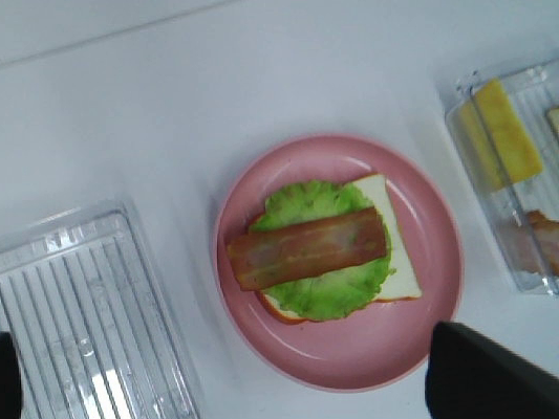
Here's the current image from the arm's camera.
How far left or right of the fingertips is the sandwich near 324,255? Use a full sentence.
Relative to the jaws, the side-to-side position of the sandwich near 324,255 is 8.6 cm right.
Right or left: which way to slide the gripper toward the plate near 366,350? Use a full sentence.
With respect to the fingers, the plate near 366,350 is located on the right.
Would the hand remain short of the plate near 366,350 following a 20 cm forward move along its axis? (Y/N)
Y
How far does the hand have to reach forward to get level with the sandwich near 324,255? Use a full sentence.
In the gripper's forward direction, the gap from the tips to the sandwich near 324,255 measures 27.6 cm.
